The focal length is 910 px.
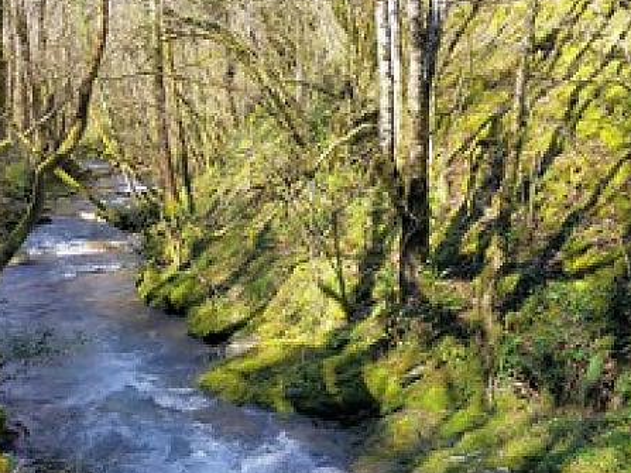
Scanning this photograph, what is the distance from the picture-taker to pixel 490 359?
996 centimetres

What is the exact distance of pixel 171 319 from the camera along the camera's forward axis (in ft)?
53.8

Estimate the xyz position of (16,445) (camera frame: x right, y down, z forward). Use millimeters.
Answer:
(-3262, 2280, 10139)

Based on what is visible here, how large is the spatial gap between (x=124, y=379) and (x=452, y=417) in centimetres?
520

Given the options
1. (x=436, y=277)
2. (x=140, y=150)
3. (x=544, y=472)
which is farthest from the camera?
(x=140, y=150)

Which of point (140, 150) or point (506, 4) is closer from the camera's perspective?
point (506, 4)

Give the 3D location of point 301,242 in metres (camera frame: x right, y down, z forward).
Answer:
(-0.23, 0.09, 15.26)

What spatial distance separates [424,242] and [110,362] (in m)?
5.20

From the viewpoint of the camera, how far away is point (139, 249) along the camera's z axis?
2136 cm

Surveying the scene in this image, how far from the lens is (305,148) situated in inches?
623

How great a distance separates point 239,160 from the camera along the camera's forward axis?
874 inches

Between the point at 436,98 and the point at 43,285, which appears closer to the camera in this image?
the point at 436,98

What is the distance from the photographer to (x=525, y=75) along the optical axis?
420 inches

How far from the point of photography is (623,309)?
9.66 meters

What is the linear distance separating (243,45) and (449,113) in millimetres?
3623

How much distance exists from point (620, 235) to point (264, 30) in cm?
922

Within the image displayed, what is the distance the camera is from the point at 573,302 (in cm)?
995

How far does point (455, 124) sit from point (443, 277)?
397 cm

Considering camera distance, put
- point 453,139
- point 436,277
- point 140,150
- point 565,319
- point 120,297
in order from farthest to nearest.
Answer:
point 140,150
point 120,297
point 453,139
point 436,277
point 565,319

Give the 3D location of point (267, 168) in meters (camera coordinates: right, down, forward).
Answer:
(-0.87, -1.24, 16.68)

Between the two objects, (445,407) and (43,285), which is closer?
(445,407)

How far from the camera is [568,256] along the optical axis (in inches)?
436

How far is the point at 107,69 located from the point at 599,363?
2281cm
